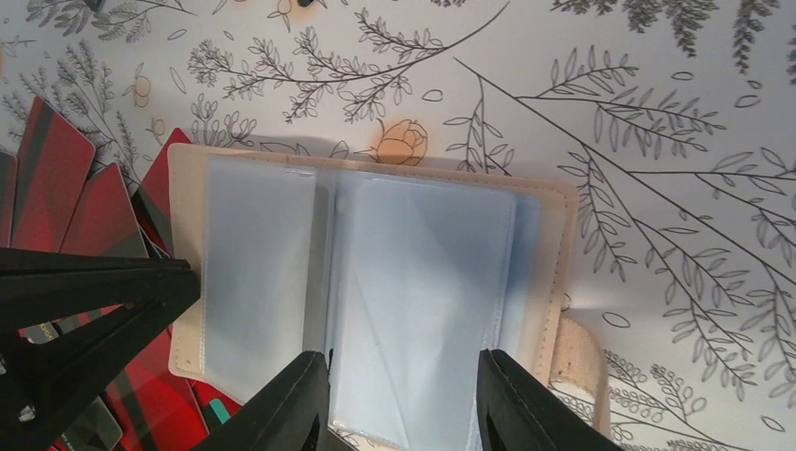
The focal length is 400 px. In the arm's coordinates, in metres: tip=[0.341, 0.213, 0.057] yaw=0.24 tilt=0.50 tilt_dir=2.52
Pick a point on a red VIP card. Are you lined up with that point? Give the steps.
Red VIP card: pixel (56, 150)
Going straight down, the gripper lands at: (447, 327)
Gap right in the image ~ -0.205 m
Gap up in the image ~ 0.069 m
Image right, in the arm's axes = (cos(yaw), sin(yaw)) = (cos(0.24), sin(0.24)) = (0.971, 0.238)
Image up, in the arm's axes = (-sin(yaw), cos(yaw)) = (-0.238, 0.971)
Move = gap right * image right + gap up * image up = -0.205 * (0.971, 0.238) + 0.069 * (-0.238, 0.971) = (-0.215, 0.018) m
Goal = tip + move = (0.341, 0.213) + (-0.215, 0.018) = (0.126, 0.231) m
Length of the move = sqrt((-0.215)**2 + 0.018**2) = 0.216 m
Lined up (within 0.02 m)? 0.216 >= 0.02, so no
